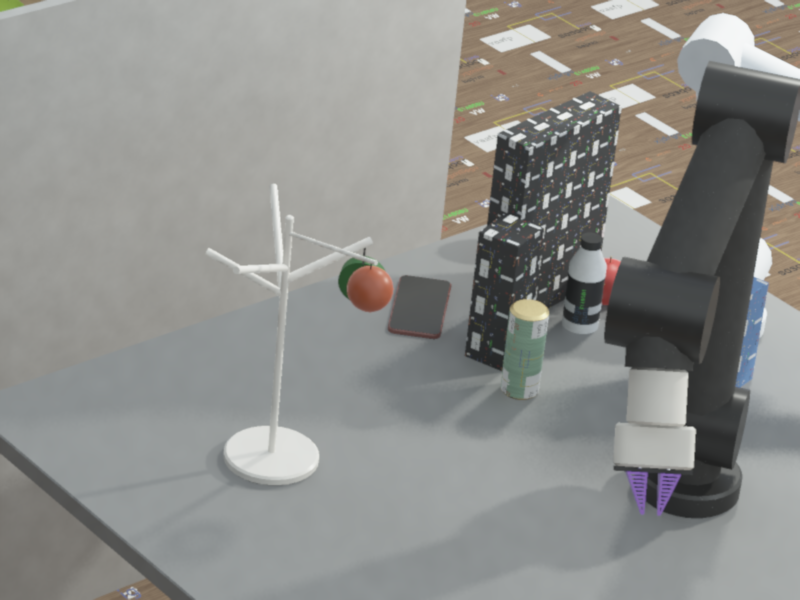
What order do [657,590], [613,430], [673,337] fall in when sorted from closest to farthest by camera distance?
[673,337] < [657,590] < [613,430]

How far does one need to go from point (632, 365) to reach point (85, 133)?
1.171 meters

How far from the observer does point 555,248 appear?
14.071 ft

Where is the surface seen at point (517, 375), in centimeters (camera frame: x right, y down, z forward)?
(16.0, 10.3, 410.1)

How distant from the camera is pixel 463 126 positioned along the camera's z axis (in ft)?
21.072

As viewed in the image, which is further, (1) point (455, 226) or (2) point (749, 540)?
(1) point (455, 226)

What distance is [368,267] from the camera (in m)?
3.676

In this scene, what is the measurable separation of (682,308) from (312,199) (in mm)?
1361

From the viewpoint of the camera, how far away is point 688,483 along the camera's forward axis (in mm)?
3918

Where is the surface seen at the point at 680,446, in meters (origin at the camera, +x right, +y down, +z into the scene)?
(0.332, 0.173, 3.561)

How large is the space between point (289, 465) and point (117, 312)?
787mm

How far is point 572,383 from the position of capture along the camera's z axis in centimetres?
417.3

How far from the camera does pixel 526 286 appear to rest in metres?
4.149

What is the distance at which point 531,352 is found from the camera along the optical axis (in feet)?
13.391

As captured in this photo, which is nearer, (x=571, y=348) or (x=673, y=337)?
(x=673, y=337)

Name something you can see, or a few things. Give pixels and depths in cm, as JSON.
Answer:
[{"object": "bottle", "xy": [585, 286], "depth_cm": 424.9}, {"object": "ball", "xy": [370, 289], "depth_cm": 365.8}]

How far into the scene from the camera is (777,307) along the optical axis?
4.402m

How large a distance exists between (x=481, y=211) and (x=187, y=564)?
246.7cm
